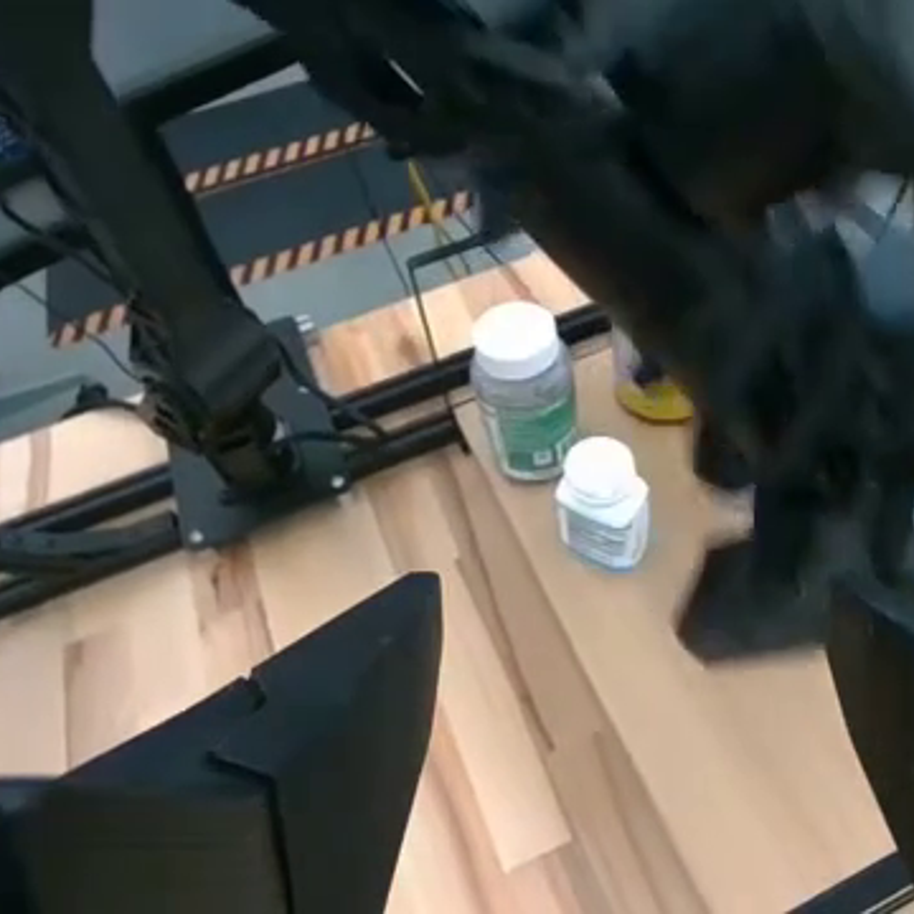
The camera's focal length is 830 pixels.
| tool tip to the bottle at (602, 493) along axis (metres) | 0.33 |
| the white cap at (511, 338) distance from fingertips (metres) | 0.40 |
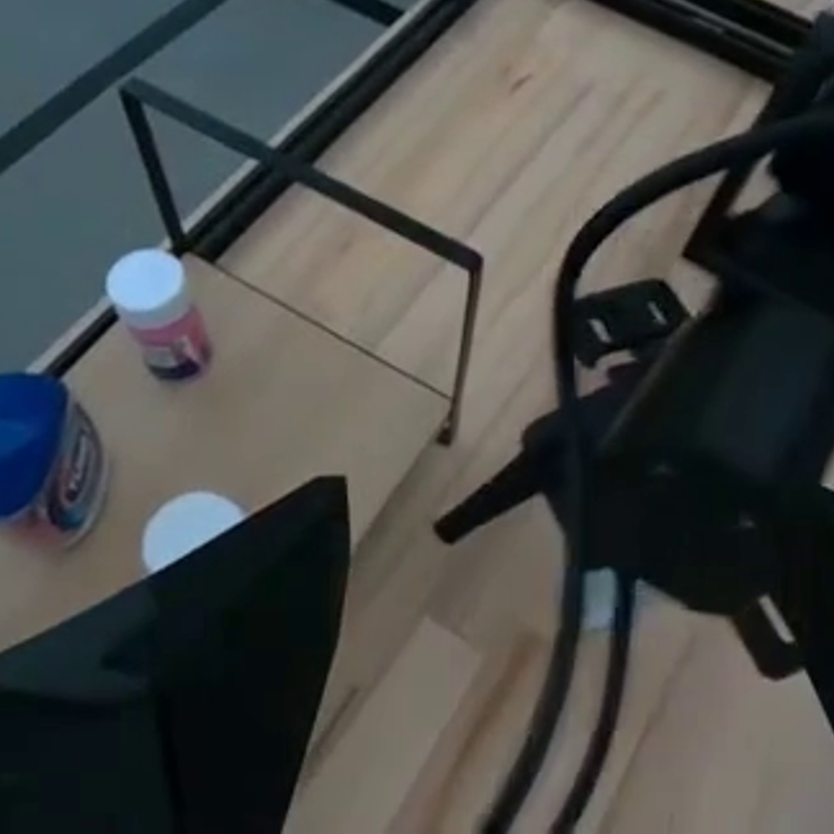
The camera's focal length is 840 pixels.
| tool tip to the white cap at (196, 516) along axis (metres) | 0.23 |
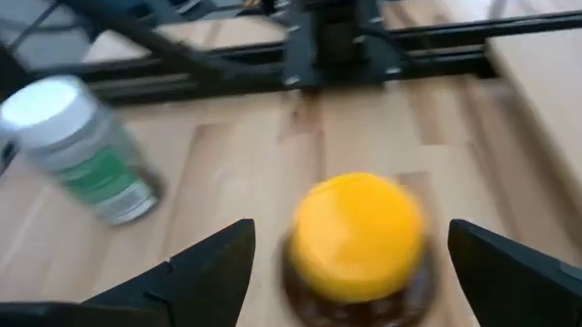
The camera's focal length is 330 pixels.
| tool tip to the bottle at (71, 136) along axis (metres) | 0.12 |
